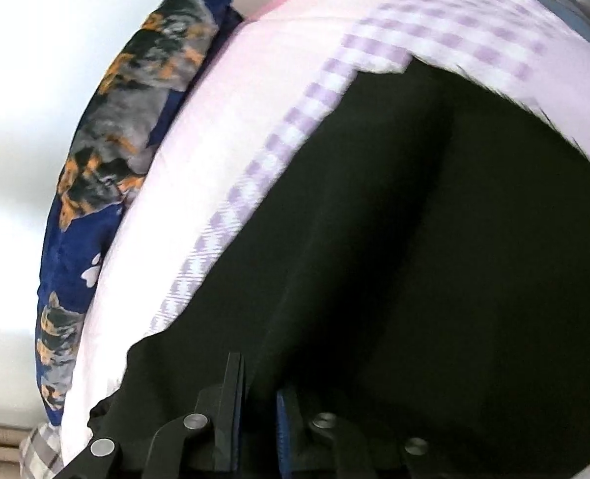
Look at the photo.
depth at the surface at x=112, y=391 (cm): 33
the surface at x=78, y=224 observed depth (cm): 38
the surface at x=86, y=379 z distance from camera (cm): 43
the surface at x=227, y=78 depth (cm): 33
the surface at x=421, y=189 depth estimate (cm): 13
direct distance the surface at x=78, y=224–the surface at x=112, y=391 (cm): 26
